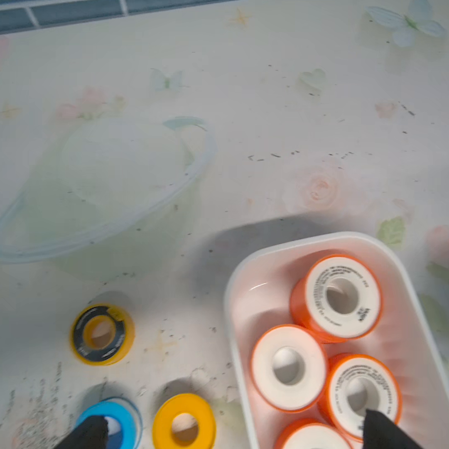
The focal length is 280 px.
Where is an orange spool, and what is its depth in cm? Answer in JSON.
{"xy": [337, 297], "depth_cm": 26.2}
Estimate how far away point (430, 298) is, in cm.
31.2
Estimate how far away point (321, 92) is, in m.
0.375
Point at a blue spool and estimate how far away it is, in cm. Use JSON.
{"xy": [115, 408], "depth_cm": 24.5}
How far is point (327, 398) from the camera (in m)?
0.243
